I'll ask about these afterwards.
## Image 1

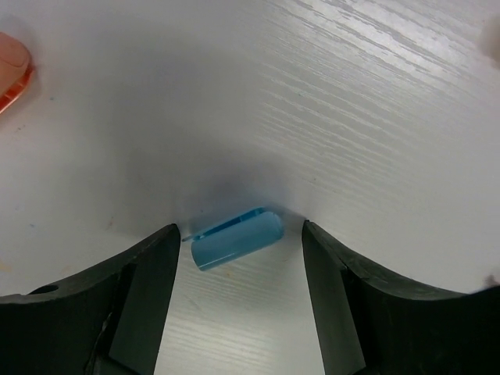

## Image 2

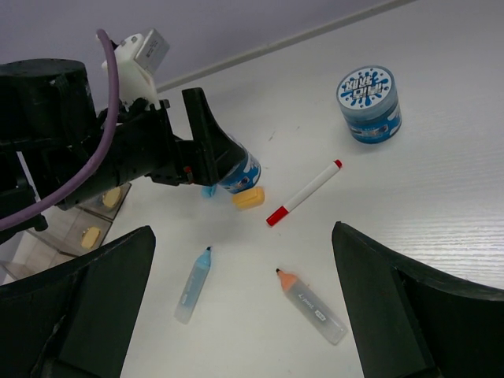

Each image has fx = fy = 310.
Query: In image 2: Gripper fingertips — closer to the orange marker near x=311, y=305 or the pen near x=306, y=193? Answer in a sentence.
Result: Closest is the orange marker.
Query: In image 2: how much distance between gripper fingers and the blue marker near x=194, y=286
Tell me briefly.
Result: Approximately 30.1 cm.
